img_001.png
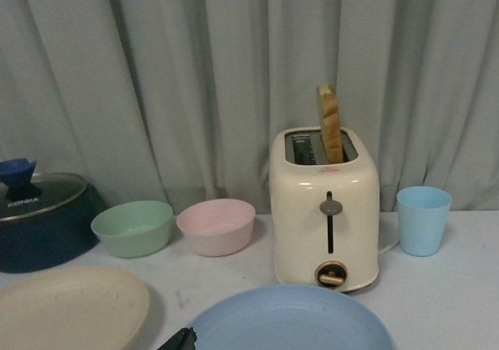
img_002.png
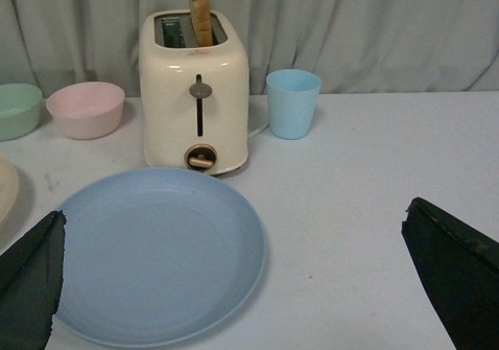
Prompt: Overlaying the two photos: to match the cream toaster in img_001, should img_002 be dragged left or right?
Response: right

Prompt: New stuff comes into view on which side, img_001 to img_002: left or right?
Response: right

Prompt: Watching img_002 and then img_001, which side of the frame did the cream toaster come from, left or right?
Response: left

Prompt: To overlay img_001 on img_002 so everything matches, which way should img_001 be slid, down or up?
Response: up

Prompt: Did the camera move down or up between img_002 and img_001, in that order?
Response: up

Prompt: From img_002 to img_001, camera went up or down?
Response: up

